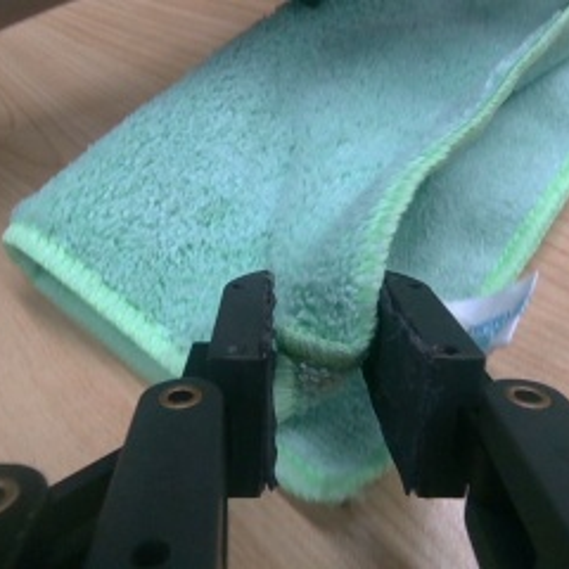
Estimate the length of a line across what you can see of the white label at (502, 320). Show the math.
Real size ≈ 1.2 cm
Opposite edges: (493, 295), (509, 340)
Size in pixels = √((509 − 493)² + (340 − 295)²) = 48 px
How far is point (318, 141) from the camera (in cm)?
16.6
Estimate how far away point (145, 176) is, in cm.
16.0
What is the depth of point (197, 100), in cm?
17.9
